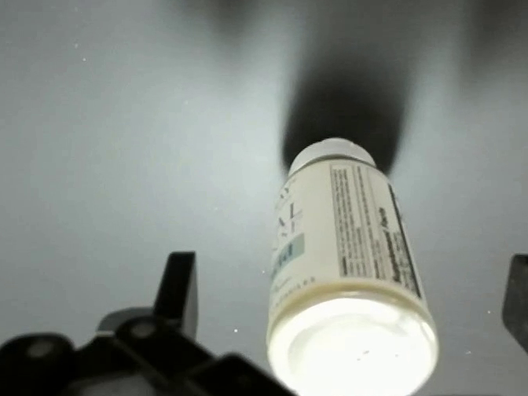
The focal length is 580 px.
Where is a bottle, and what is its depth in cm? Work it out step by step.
Pixel: (350, 341)
Opposite edges: (271, 276), (413, 264)
Size in the image = sqrt((413 - 271)**2 + (276 - 264)**2) = 143 px
Real size ~ 4.4 cm
Depth = focal length * real size / size in the image = 580 * 4.4 / 143 = 17.8 cm
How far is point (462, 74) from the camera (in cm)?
23.1
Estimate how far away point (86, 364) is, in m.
0.11
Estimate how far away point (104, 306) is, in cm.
31.1
